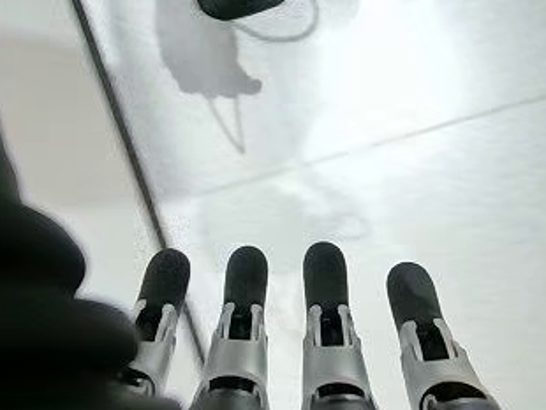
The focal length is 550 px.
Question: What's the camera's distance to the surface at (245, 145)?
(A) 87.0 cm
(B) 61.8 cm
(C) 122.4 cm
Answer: (B)

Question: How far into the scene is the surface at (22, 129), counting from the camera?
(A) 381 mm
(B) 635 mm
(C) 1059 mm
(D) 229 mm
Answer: (A)

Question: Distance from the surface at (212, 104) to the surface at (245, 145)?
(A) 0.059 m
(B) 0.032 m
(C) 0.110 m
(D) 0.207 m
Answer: (A)

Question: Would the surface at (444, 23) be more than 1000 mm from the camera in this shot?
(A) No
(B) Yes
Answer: (A)

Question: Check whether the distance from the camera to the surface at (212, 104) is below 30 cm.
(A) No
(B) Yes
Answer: (A)

